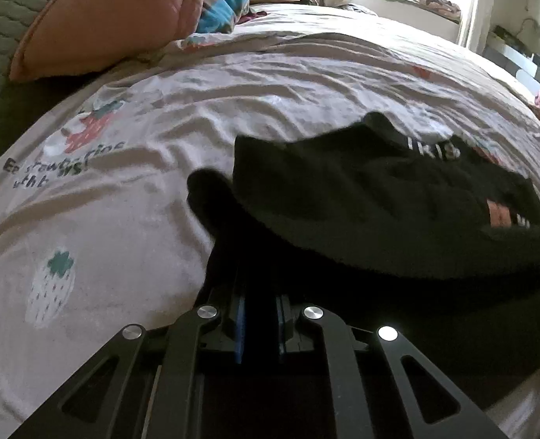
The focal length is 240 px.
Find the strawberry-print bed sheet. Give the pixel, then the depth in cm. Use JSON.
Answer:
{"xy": [102, 233], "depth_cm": 16.4}

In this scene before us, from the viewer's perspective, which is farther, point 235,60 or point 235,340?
point 235,60

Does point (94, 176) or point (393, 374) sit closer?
point (393, 374)

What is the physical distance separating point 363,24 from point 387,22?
0.386m

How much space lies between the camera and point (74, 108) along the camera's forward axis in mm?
273

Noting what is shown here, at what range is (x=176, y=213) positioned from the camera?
0.581ft

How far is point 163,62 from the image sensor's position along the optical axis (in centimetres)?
34.8

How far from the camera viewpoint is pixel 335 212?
0.518 ft

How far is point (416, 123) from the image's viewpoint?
0.261 metres

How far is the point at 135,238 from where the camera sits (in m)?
0.163

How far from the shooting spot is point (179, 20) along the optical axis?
316 millimetres

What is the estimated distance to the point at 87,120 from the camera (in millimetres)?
273

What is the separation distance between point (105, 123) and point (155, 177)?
0.169 m

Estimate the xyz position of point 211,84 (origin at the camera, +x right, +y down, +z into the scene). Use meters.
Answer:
(-0.081, -0.190, 0.294)

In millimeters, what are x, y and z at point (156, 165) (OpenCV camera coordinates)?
(-106, -50, 204)

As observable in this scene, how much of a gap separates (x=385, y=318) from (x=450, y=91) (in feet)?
1.514

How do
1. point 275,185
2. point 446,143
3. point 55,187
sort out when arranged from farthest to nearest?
1. point 446,143
2. point 55,187
3. point 275,185

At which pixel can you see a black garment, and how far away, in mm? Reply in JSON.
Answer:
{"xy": [356, 201], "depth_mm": 166}

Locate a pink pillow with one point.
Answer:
(114,18)

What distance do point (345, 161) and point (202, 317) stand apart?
0.174 m
